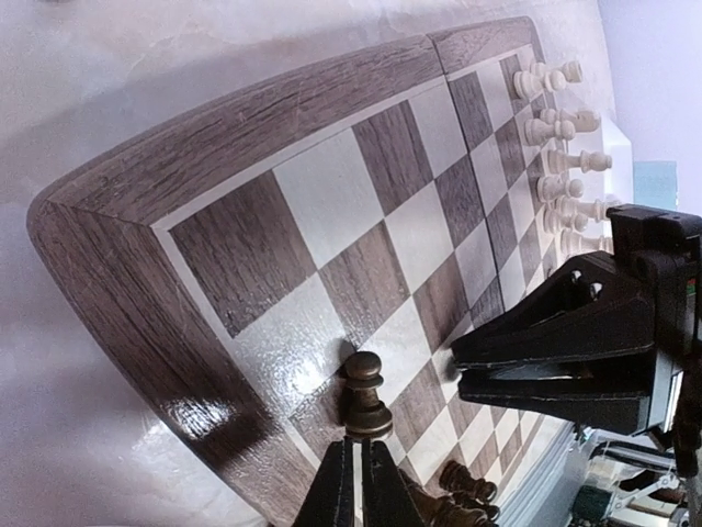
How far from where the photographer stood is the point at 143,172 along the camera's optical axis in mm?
72

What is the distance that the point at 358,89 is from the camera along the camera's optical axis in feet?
0.36

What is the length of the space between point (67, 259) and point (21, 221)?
1.16 inches

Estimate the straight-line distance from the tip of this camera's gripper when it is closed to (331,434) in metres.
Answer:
0.02

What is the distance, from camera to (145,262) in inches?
2.95

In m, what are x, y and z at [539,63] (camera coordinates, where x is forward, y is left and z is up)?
(0.197, -0.115, 0.123)

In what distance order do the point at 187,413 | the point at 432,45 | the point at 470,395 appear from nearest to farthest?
1. the point at 187,413
2. the point at 432,45
3. the point at 470,395

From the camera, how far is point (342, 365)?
0.12m

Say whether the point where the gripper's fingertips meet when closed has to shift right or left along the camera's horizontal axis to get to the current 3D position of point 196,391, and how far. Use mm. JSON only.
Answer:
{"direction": "left", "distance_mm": 39}

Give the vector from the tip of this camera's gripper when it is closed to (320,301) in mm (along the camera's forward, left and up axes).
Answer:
(14, 10, 40)

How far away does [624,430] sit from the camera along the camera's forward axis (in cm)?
11.2

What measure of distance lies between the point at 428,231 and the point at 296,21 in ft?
0.30

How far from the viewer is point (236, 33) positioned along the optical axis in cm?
10.6

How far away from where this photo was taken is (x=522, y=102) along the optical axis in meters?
0.19

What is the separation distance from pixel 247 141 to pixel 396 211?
0.185ft

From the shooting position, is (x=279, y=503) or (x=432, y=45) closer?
(x=279, y=503)

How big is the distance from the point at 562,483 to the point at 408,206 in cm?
63.9

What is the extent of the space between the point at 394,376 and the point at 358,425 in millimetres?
26

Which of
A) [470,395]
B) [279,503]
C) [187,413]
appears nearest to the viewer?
[187,413]

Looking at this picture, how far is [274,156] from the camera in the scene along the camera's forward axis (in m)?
0.09

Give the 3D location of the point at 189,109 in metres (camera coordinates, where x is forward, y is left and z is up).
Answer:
(0.100, 0.047, 0.045)

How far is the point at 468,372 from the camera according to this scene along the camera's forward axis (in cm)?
15.7

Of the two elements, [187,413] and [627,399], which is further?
[627,399]

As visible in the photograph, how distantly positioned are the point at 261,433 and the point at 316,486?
0.03 metres

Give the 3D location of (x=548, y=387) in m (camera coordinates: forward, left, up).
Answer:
(0.132, -0.076, -0.048)

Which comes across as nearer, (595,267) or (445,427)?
(595,267)

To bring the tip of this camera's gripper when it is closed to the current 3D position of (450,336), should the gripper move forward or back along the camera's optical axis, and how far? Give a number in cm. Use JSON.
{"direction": "forward", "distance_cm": 6.2}
